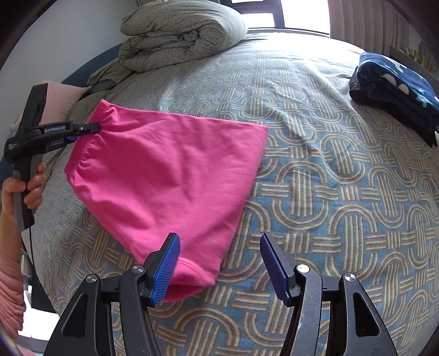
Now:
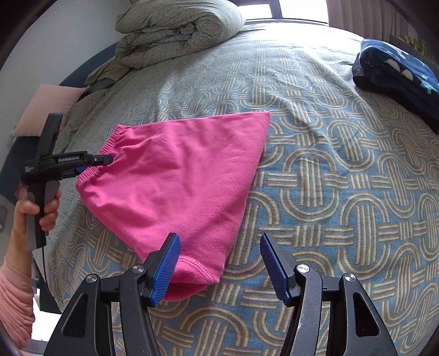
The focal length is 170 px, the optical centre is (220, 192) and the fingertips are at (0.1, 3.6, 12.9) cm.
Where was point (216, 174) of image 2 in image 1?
[217, 183]
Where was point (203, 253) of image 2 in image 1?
[202, 257]
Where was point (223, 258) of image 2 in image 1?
[219, 262]
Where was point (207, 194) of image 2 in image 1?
[207, 201]
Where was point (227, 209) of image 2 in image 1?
[226, 217]
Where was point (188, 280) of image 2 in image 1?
[186, 281]
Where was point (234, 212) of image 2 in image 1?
[232, 220]
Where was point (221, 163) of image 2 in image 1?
[221, 173]
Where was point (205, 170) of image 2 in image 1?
[204, 177]
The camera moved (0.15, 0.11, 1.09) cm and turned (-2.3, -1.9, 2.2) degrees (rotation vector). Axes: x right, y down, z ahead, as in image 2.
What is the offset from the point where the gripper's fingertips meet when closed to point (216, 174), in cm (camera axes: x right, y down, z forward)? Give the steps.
Same point in image 1: (217, 183)
Lens distortion: small
Corrected for the turn = (217, 183) rotated by (2.3, 1.9, -2.2) degrees = (222, 176)
Shift in x = 222 − 216 = 6 px, too small to triangulate
Depth by eye ≈ 15.8 cm
Right of the camera = (x − centre x) × depth ÷ focal length = (216 − 220) × 15.8 ÷ 170 = -0.4 cm
Down from the camera = (y − centre y) × depth ÷ focal length = (174 − 192) × 15.8 ÷ 170 = -1.7 cm
Offset = (right, down, depth) − fingertips = (-0.4, -1.7, 15.8) − (0.1, 3.6, 12.9) = (-0.5, -5.3, 2.9) cm
Between the fingers? no
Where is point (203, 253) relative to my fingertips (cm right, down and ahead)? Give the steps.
Same point in image 1: (202, 257)
Lens distortion: small
Corrected for the turn = (202, 257) rotated by (2.3, 1.9, -2.2) degrees = (210, 250)
Shift in x = 210 − 203 = 7 px, too small to triangulate
Depth by eye ≈ 12.5 cm
Right of the camera ≈ -1.3 cm
Down from the camera ≈ 4.8 cm
Offset = (right, down, depth) − fingertips = (-1.3, 4.8, 12.5) − (0.1, 3.6, 12.9) = (-1.4, 1.2, -0.4) cm
Between the fingers? yes
